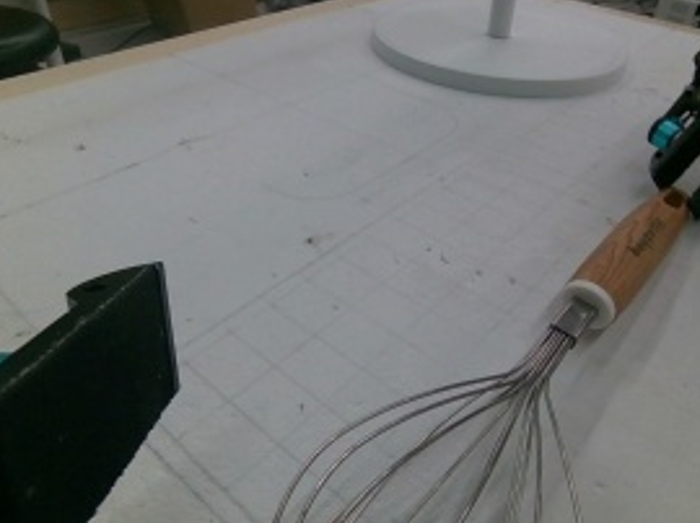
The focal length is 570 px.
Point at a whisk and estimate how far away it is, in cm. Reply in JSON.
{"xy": [426, 477], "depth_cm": 16.4}
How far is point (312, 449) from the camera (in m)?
0.170
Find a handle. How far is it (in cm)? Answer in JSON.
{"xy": [610, 278], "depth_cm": 20.5}
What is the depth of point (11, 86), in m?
0.364
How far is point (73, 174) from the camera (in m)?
0.283
